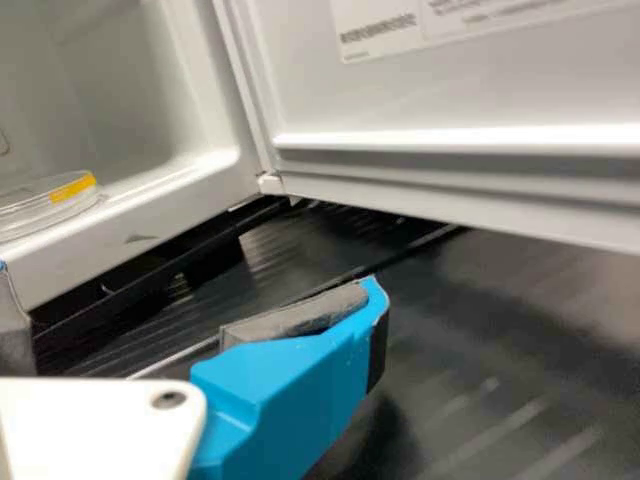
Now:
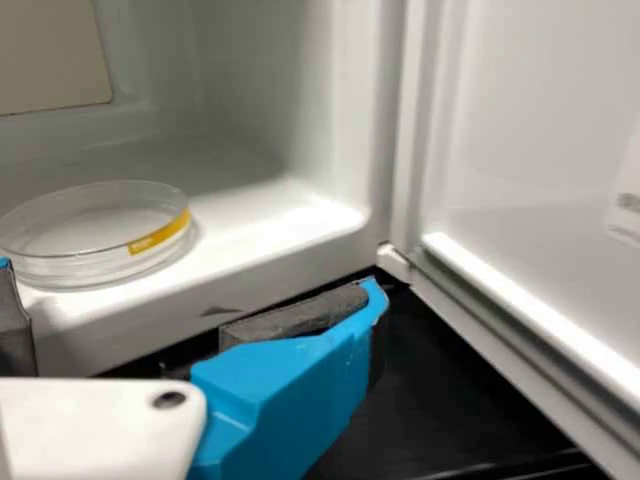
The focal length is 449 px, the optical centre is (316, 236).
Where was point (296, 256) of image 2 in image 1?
[190, 189]
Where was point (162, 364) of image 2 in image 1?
[104, 287]
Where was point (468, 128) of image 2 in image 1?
[269, 47]
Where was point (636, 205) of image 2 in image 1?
[347, 36]
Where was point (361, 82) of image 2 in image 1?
[200, 51]
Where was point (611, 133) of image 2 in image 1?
[323, 3]
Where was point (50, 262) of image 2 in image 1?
out of view
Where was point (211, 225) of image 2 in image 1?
[117, 192]
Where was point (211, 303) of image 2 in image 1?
[130, 232]
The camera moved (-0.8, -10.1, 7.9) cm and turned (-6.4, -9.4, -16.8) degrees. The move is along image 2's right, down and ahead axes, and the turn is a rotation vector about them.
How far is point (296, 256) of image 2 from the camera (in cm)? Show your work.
Same point in image 1: (190, 189)
Lens distortion: small
With the camera's turn undone = (190, 189) rotated by (6.4, 9.4, 16.8) degrees = (290, 116)
Shift in y = 116 − 256 = -140 px
Pixels from centre = 116 − 236 = -120 px
Depth = (focal length × move down − pixels from centre × move ahead) / shift = (449 × (-10.1) − (-120) × 7.9) / (-140) = (-4534.9 − (-948)) / (-140) = -3586.9 / (-140) = 25.6 cm
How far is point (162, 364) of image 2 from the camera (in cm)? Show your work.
Same point in image 1: (104, 287)
Lens distortion: small
With the camera's turn undone = (104, 287) rotated by (6.4, 9.4, 16.8) degrees = (189, 186)
Shift in y = 186 − 364 = -178 px
Pixels from centre = 186 − 236 = -50 px
Depth = (focal length × move down − pixels from centre × move ahead) / shift = (449 × (-10.1) − (-50) × 7.9) / (-178) = (-4534.9 − (-395)) / (-178) = -4139.9 / (-178) = 23.3 cm
